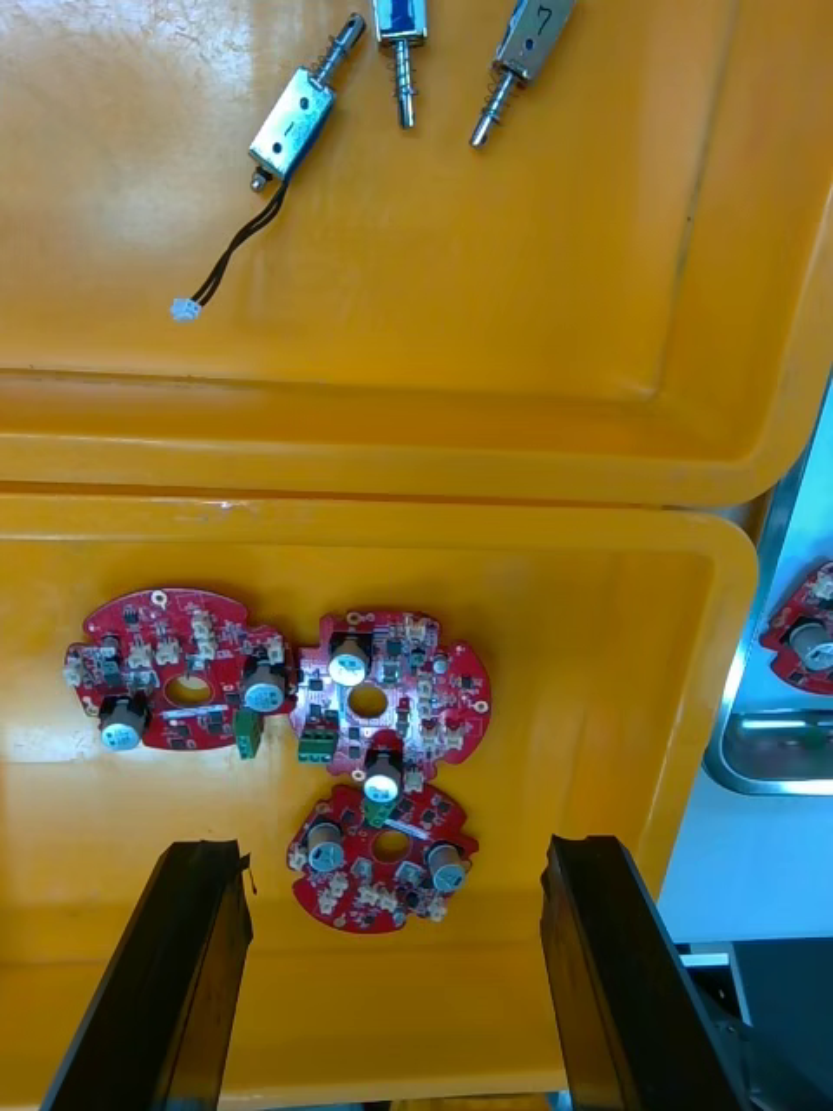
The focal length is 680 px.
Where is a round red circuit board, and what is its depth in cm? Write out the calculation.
Pixel: (429, 700)
Opposite edges: (299, 685), (491, 715)
Size in the image = sqrt((491 - 299)^2 + (715 - 685)^2) = 194 px
True size: about 8.5 cm
Distance from the camera = focal length * true size / size in the image = 680 * 8.5 / 194 = 29.8 cm
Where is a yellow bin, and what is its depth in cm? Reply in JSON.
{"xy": [606, 665], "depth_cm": 30.2}
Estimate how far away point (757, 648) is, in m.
0.321
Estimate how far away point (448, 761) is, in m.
0.310
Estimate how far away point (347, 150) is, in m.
0.224
